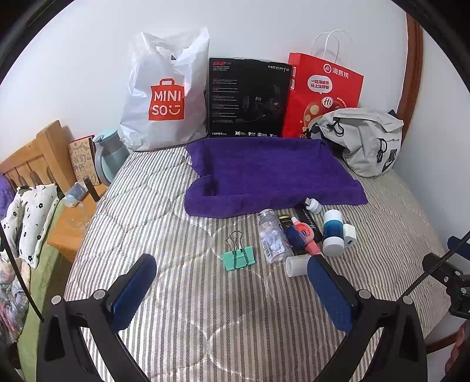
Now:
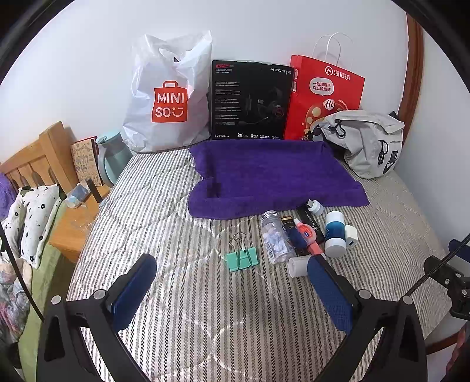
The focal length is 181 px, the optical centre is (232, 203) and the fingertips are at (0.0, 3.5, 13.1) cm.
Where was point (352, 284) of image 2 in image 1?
[351, 283]
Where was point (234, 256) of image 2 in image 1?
[230, 255]
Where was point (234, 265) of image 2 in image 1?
[231, 264]
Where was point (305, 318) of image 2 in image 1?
[302, 318]
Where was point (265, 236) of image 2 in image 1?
[262, 234]
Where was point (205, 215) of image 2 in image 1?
[201, 213]
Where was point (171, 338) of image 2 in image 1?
[167, 338]
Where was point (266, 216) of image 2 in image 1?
[263, 215]
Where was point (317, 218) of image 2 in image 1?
[314, 216]
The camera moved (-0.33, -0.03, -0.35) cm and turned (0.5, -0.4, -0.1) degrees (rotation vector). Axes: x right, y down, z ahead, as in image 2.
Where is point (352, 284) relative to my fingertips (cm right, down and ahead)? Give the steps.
Match in image 1: (351, 283)
Lens distortion: too large to triangulate
Depth by eye ≈ 21.3 cm
Right of the camera ≈ 18.6 cm
Down from the camera ≈ 12.5 cm
Offset = (right, down, depth) - fingertips = (18.6, 12.5, 21.3) - (0.0, 3.5, 13.1) = (18.6, 9.0, 8.2) cm
Between the fingers? no
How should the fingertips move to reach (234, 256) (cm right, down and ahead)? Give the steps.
Match in image 1: (230, 255)
Lens distortion: small
Corrected for the turn = (230, 255) rotated by (-0.5, 0.4, 0.1) degrees = (231, 257)
Parallax in x = 231 - 234 = -3 px, too small to triangulate
Depth by eye ≈ 24.0 cm
Right of the camera ≈ 0.2 cm
Down from the camera ≈ 7.2 cm
Offset = (right, down, depth) - fingertips = (0.2, 7.2, 24.0) - (0.0, 3.5, 13.1) = (0.2, 3.7, 10.9) cm
Between the fingers? no
